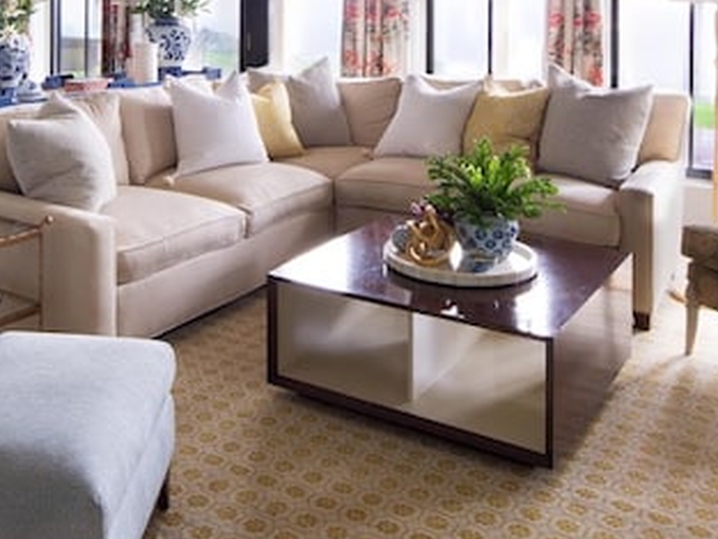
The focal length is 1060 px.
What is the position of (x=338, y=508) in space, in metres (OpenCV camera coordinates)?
(-0.07, 0.66, 3.04)

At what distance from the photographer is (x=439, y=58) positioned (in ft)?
23.3

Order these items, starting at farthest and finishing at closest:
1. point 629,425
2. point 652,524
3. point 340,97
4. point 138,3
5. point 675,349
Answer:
point 138,3
point 340,97
point 675,349
point 629,425
point 652,524

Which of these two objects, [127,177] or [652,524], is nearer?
[652,524]

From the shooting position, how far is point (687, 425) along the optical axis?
3710mm

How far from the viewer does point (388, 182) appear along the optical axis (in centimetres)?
524

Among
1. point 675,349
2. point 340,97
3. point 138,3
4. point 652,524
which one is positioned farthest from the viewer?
point 138,3

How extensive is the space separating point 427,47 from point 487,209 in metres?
3.65

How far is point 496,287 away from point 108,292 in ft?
4.51

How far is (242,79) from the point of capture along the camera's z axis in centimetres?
567

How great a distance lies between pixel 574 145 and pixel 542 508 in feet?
8.02

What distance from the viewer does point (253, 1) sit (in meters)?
7.73

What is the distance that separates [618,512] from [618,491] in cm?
13

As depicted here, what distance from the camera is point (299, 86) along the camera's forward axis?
19.7 feet

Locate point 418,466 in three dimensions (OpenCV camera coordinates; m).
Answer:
(0.17, 0.59, 3.32)

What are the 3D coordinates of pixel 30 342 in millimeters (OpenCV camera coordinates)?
(-842, 187, 2680)

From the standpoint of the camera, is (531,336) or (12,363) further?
(531,336)

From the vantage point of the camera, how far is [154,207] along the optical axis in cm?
436

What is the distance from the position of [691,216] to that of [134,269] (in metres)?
3.58

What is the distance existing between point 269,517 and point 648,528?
39.9 inches

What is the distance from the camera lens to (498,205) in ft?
12.0

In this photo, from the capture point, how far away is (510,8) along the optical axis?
268 inches

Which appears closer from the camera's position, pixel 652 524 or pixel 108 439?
pixel 108 439
